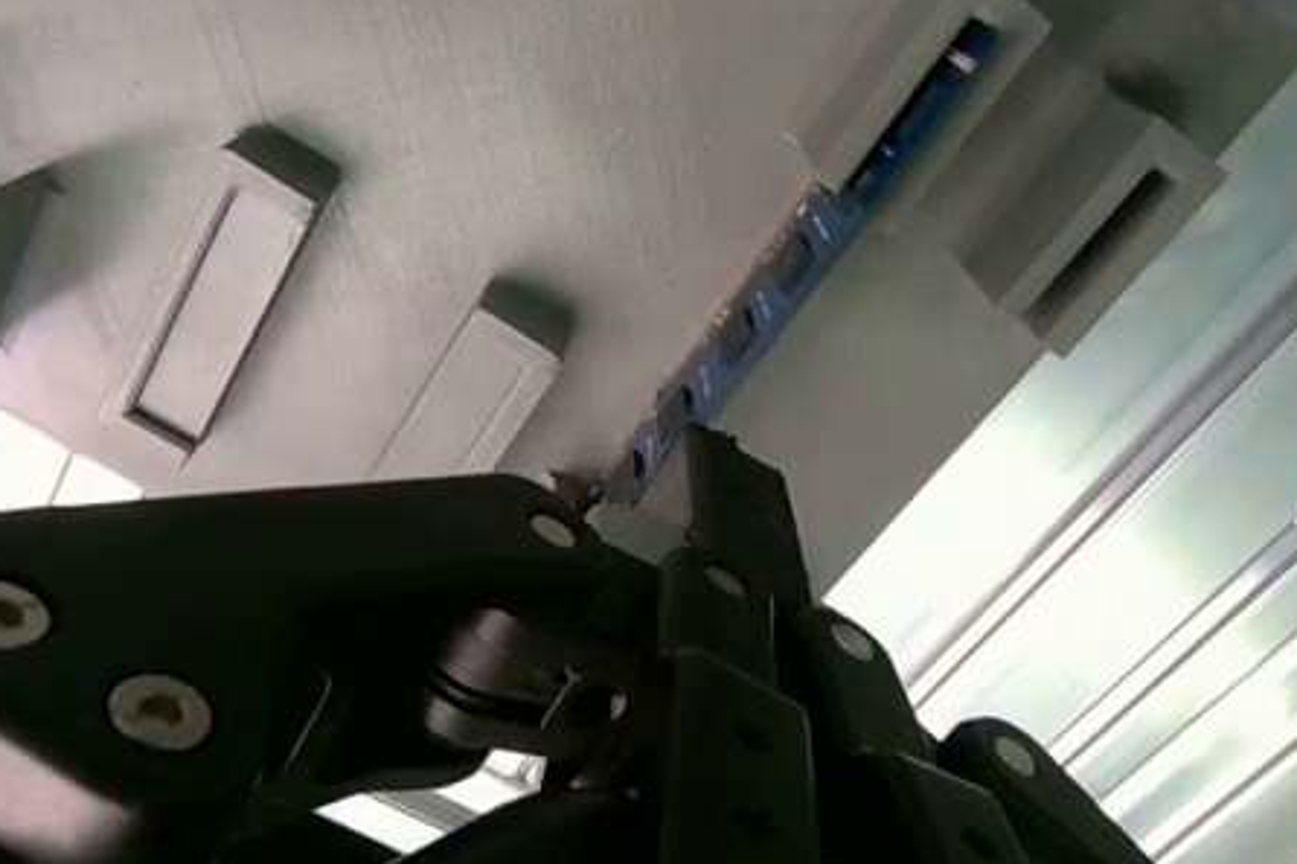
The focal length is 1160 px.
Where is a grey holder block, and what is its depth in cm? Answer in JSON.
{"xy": [268, 199], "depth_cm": 18.5}
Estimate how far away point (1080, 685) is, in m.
0.25
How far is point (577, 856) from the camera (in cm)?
8.6
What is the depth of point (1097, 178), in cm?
17.0
